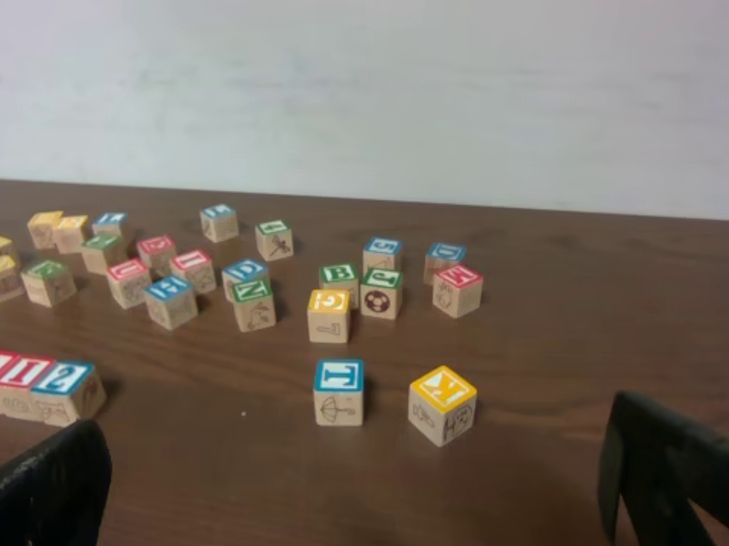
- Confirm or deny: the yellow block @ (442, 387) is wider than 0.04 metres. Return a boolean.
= false
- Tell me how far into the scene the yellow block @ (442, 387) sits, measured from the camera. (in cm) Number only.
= 29.9
